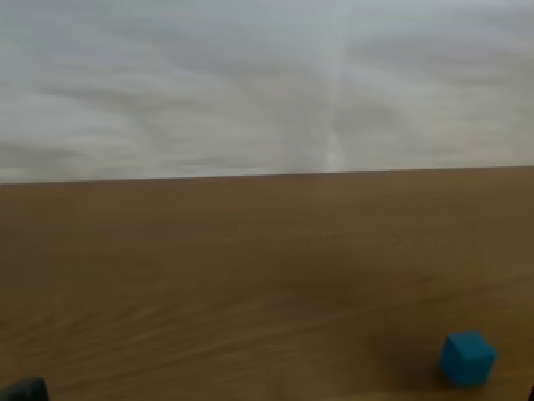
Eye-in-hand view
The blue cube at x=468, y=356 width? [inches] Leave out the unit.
1.4
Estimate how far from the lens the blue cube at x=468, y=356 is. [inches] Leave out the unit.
13.3
